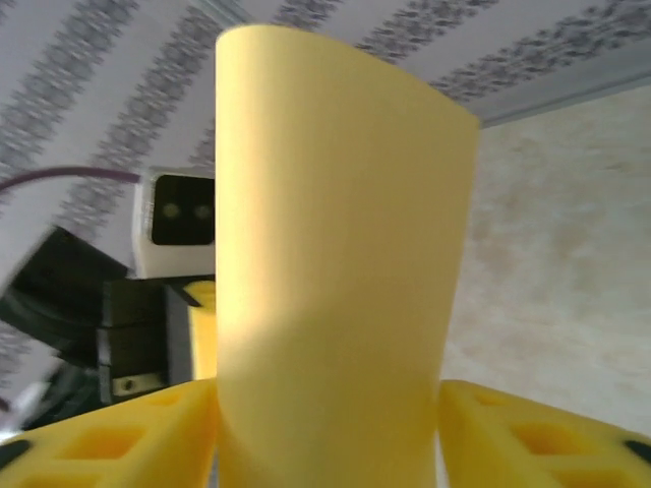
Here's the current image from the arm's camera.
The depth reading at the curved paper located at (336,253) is 0.075 m.
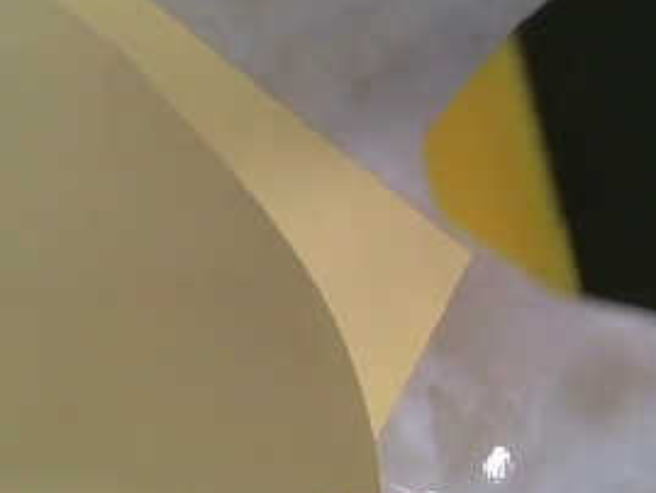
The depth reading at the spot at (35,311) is 0.166 m.
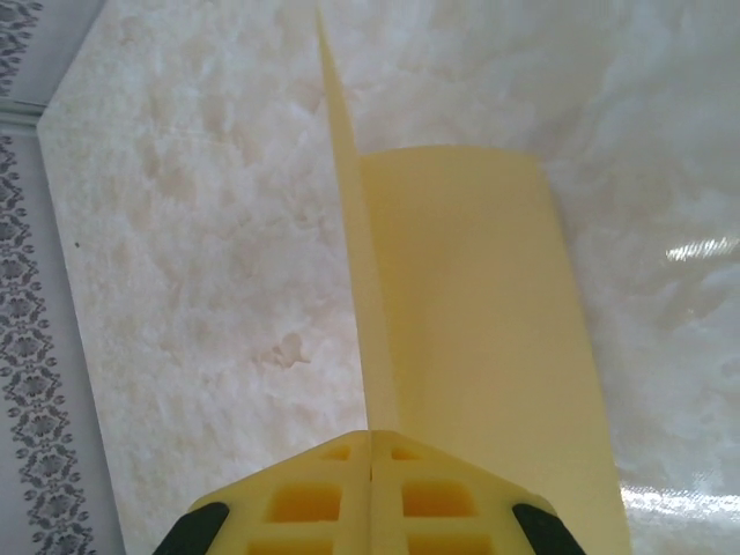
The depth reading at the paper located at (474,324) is 0.238 m.
